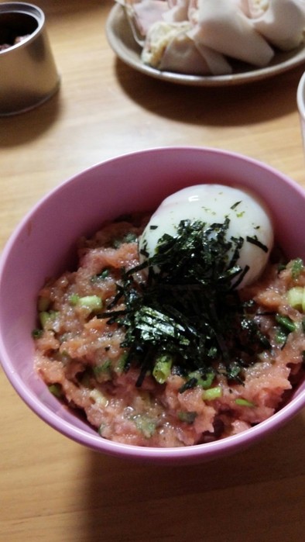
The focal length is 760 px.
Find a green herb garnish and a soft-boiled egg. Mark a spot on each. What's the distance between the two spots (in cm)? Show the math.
Green herb garnish: pixel (188, 306), depth ≈ 28.0 cm
Soft-boiled egg: pixel (212, 214), depth ≈ 30.1 cm
Gap across the image ≈ 3.7 cm
Depth gap = 30.1 - 28.0 = 2.1 cm
Total distance = sqrt(gap across the image^2 + depth gap^2) = sqrt(3.7^2 + 2.1^2) = 4.3 cm
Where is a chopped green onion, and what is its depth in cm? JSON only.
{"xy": [87, 302], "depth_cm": 29.4}
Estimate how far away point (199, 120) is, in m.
0.44
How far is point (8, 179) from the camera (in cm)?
41.8
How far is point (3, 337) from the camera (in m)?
0.27
